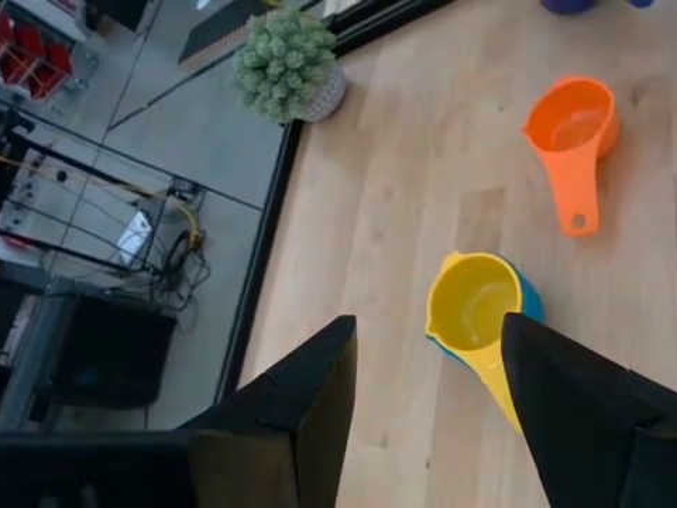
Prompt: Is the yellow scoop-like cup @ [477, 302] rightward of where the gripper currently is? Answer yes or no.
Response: yes

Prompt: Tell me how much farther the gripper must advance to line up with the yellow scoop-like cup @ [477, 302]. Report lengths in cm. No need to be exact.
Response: around 25 cm

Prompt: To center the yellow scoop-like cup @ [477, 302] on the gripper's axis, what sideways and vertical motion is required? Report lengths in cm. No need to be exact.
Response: right by 6 cm / down by 11 cm

